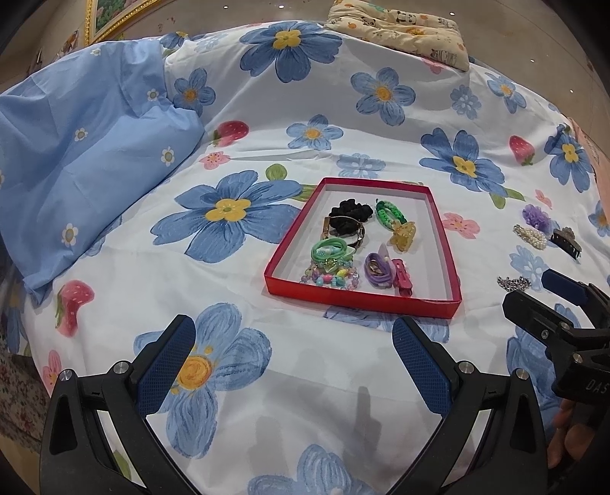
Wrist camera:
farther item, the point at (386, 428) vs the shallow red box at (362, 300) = shallow red box at (362, 300)
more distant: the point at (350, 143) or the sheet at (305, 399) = point at (350, 143)
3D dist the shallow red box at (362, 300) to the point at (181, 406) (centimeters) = 19
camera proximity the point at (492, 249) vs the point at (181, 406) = point at (181, 406)
